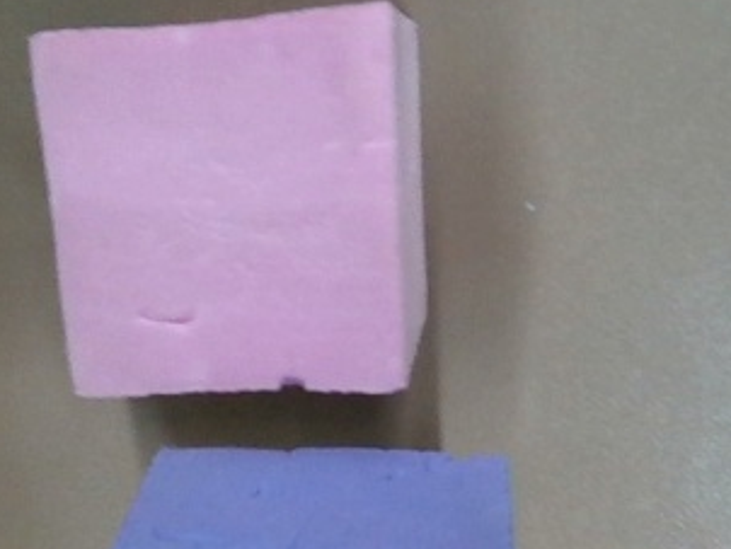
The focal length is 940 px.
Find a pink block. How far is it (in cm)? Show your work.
Location: (236, 160)
Opposite edges: (222, 23), (241, 387)
Apparent size = sqrt((241 - 222)**2 + (387 - 23)**2) = 364 px
Physical size ~ 6.0 cm
Distance from the camera = focal length * physical size / apparent size = 940 * 6.0 / 364 = 15.5 cm
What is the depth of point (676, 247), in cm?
20.4
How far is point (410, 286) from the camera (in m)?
0.17
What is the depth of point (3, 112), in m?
0.22
